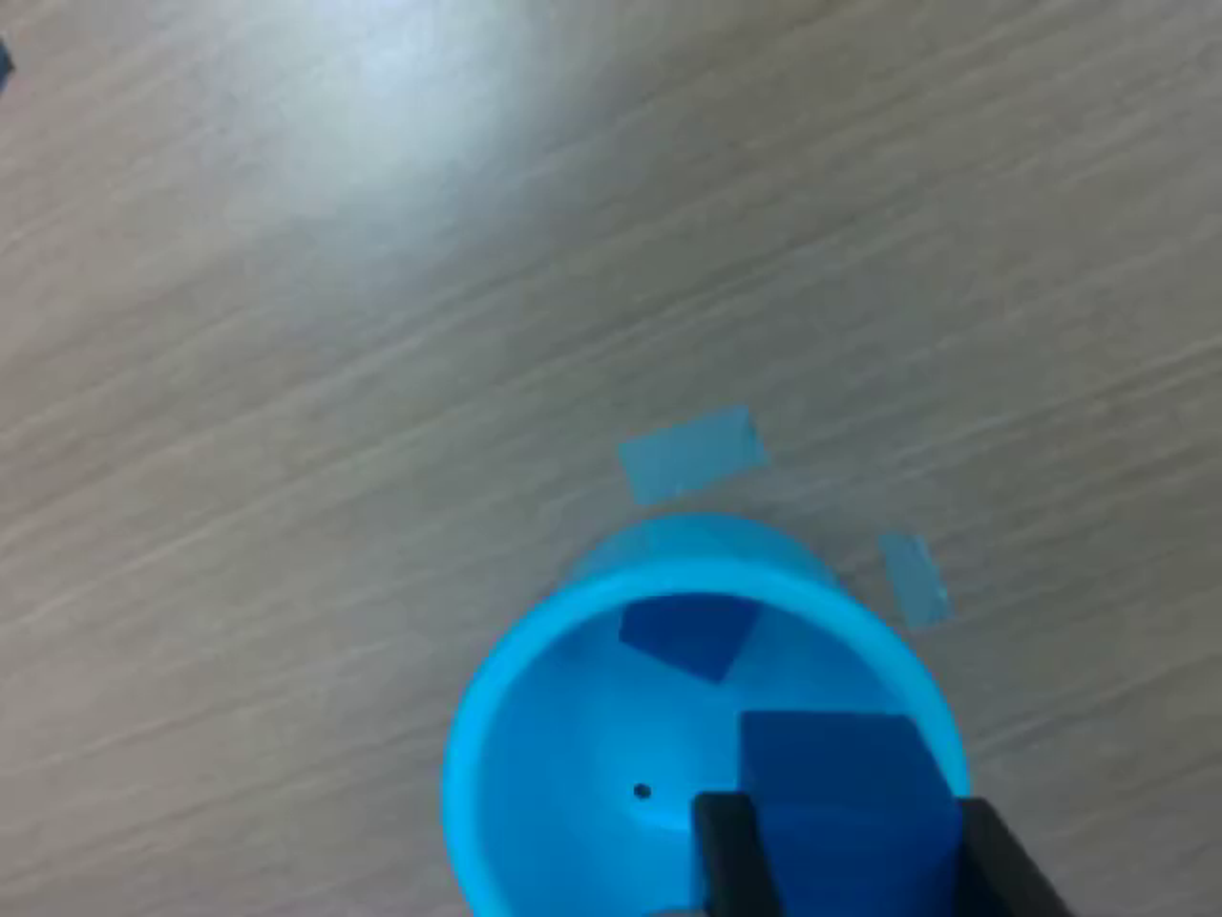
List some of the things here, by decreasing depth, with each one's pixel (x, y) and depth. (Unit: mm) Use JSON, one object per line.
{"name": "blue tape piece", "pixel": [919, 589], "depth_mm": 288}
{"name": "blue cup", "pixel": [577, 759], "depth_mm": 286}
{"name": "blue tape piece", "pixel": [684, 459], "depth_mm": 286}

